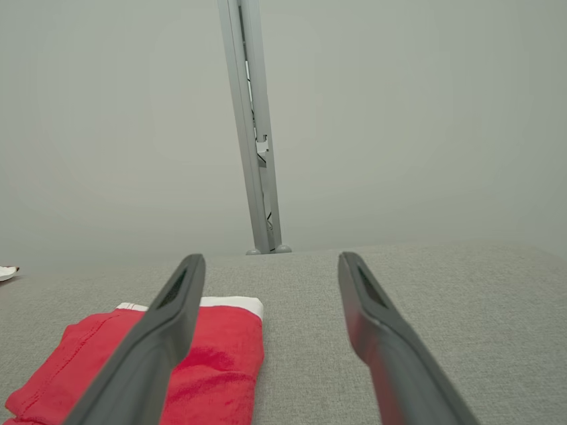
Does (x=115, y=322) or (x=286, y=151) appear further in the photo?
(x=286, y=151)

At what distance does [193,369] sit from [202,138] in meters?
0.556

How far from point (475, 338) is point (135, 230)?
0.710 meters

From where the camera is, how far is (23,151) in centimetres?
70.4

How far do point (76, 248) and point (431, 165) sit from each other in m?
0.841

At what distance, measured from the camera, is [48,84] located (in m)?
0.661

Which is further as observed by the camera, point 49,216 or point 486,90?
point 49,216

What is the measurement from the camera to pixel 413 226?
0.764 m

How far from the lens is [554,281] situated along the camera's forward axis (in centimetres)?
35.7

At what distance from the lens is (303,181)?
2.417ft

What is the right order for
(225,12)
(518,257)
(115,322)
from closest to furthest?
(115,322), (518,257), (225,12)

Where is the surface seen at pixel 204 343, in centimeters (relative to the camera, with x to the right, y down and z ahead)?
(-5.9, 9.8, 23.9)

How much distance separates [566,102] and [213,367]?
816mm

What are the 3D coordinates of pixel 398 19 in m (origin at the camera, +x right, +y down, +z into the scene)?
(0.210, -0.354, 0.632)

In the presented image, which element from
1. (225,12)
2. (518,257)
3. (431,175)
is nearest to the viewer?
(518,257)

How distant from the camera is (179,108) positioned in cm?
67.8

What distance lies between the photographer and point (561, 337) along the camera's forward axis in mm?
274

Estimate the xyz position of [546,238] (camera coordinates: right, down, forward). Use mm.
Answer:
(595, 59, 763)

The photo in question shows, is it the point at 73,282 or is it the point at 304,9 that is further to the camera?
the point at 304,9

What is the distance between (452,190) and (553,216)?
0.781ft

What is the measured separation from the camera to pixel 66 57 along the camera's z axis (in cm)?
64.5

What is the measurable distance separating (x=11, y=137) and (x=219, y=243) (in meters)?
0.510

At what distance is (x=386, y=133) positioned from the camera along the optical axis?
0.698m
